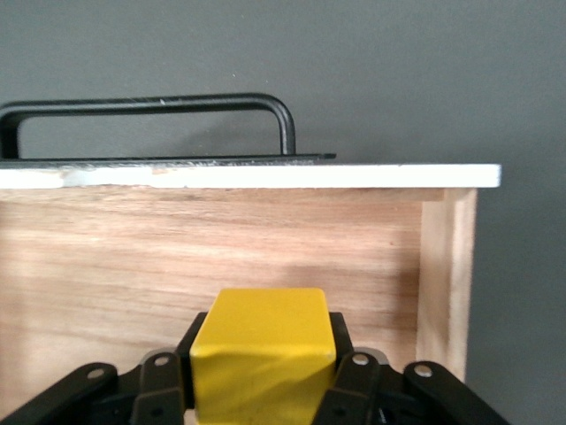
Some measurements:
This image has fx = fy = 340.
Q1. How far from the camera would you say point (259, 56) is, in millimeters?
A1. 297

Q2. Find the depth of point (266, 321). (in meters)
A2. 0.126

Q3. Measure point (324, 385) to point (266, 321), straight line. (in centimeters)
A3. 2.9

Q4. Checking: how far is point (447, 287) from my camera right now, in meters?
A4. 0.163

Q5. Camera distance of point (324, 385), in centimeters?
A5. 11.4

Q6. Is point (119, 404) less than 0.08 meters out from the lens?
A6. No

